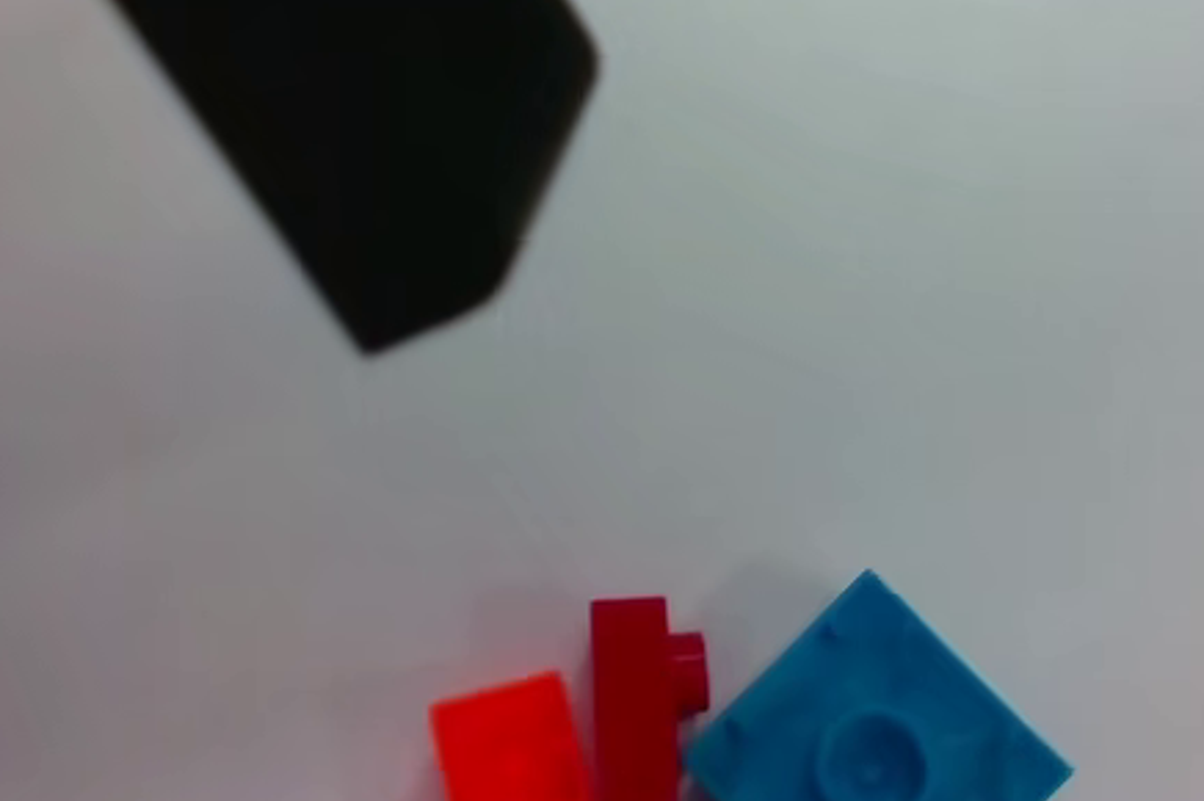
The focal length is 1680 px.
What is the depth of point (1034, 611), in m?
0.207
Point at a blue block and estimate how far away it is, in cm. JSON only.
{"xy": [879, 763], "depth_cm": 19.3}
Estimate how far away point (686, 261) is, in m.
0.227
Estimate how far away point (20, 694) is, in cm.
20.6
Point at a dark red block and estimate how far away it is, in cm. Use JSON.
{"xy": [644, 725], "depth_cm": 19.0}
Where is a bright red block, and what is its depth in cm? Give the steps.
Position in the image: (512, 760)
Edge pixels: (442, 776), (582, 745)
Size in the image = √((582 - 442)² + (776 - 745)²) = 143 px
Actual size ≈ 1.6 cm
Depth = focal length · actual size / size in the image = 1680 · 1.6 / 143 = 18.8 cm
